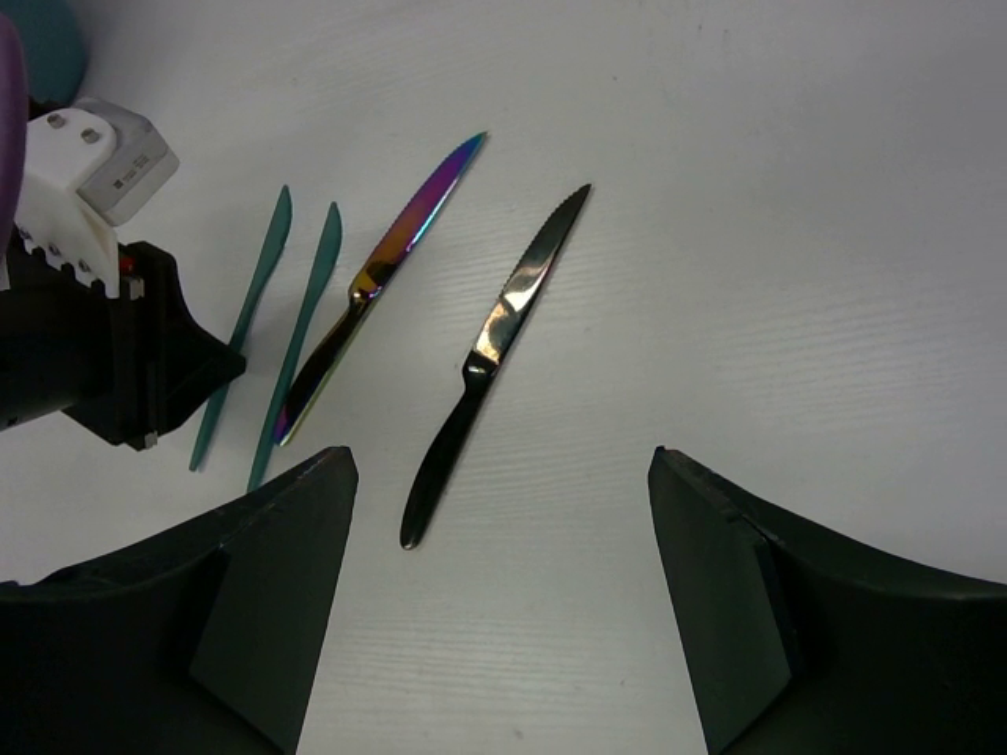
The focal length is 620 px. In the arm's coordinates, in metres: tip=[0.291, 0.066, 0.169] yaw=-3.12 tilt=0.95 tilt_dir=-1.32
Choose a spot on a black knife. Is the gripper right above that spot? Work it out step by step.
Black knife: at (512, 307)
Spot straight below the gripper: (610, 435)
Offset right in the image: about -0.051 m
Offset up in the image: about 0.067 m
Image right, in the arm's axes = (cos(yaw), sin(yaw)) = (cos(-3.12), sin(-3.12)) = (-1.000, -0.022)
Image up, in the arm's axes = (-sin(yaw), cos(yaw)) = (0.022, -1.000)
Move = offset right * image right + offset up * image up = -0.051 * (-1.000, -0.022) + 0.067 * (0.022, -1.000) = (0.052, -0.066) m
Goal = tip + move = (0.291, 0.066) + (0.052, -0.066) = (0.343, 0.000) m
Distance to move = sqrt(0.052^2 + (-0.066)^2) = 0.084 m
Lined up (within 0.02 m)? 0.084 >= 0.02, so no
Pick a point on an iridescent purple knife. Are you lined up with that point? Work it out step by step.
Iridescent purple knife: at (425, 205)
Spot straight below the gripper: (610, 435)
Offset right in the image: about -0.101 m
Offset up in the image: about 0.128 m
Image right, in the arm's axes = (cos(yaw), sin(yaw)) = (cos(-3.12), sin(-3.12)) = (-1.000, -0.022)
Image up, in the arm's axes = (-sin(yaw), cos(yaw)) = (0.022, -1.000)
Move = offset right * image right + offset up * image up = -0.101 * (-1.000, -0.022) + 0.128 * (0.022, -1.000) = (0.104, -0.126) m
Goal = tip + move = (0.291, 0.066) + (0.104, -0.126) = (0.395, -0.060) m
Distance to move = sqrt(0.104^2 + (-0.126)^2) = 0.163 m
Lined up (within 0.02 m)? 0.163 >= 0.02, so no
